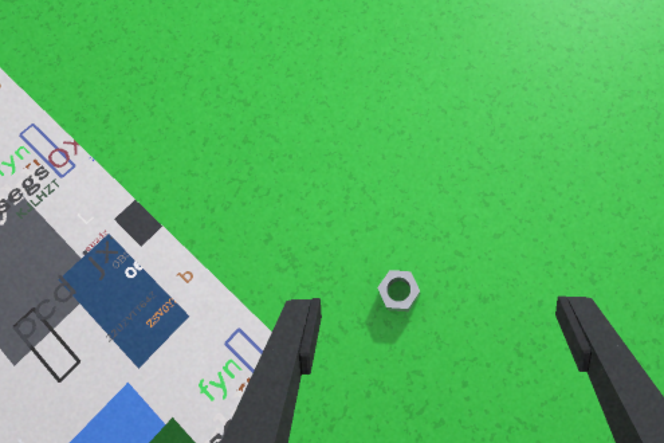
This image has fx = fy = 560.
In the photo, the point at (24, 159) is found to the left of the gripper.
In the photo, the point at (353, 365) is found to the left of the gripper.
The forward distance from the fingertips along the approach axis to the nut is 3.8 inches.
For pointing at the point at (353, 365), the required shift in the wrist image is down.
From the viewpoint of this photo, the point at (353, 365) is 9.3 inches away.
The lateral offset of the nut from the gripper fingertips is 0.4 inches to the left.
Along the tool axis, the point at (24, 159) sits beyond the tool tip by 6.0 inches.
